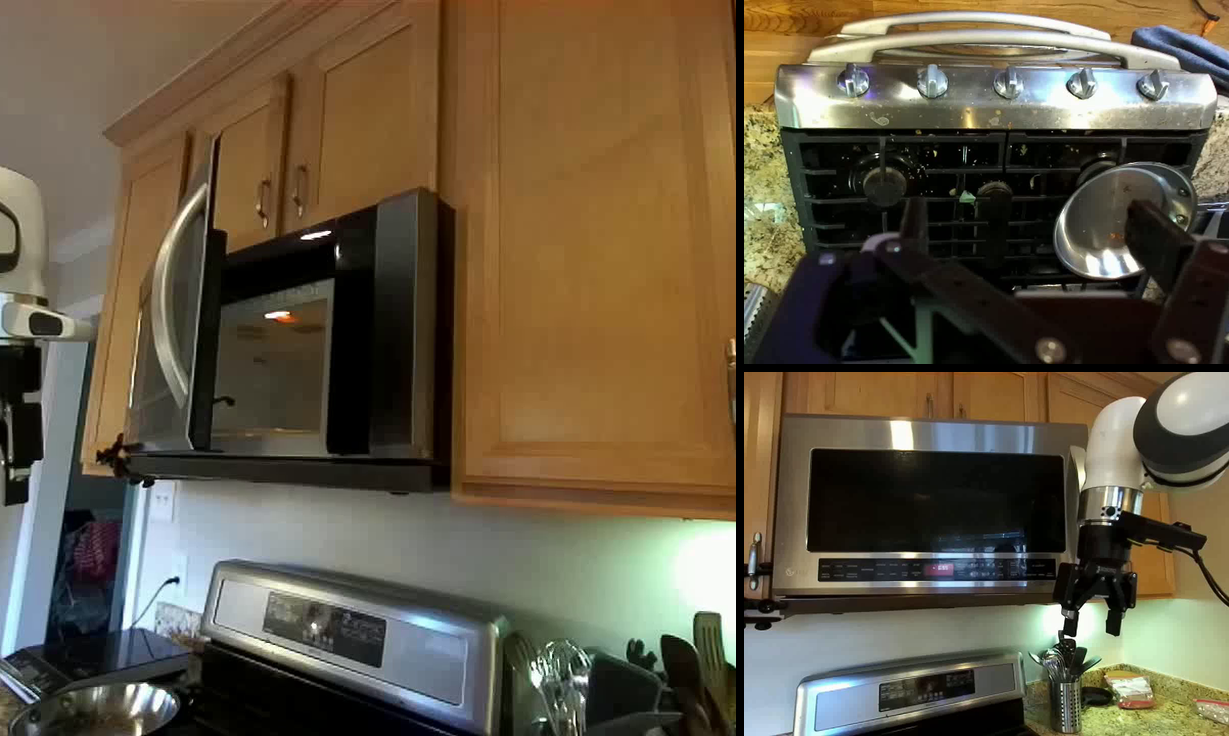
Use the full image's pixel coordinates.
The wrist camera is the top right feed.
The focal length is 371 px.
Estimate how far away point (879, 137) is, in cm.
63.3
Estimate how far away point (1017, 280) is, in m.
0.83
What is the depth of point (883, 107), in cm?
59.9
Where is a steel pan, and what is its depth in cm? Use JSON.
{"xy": [1114, 221], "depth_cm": 75.0}
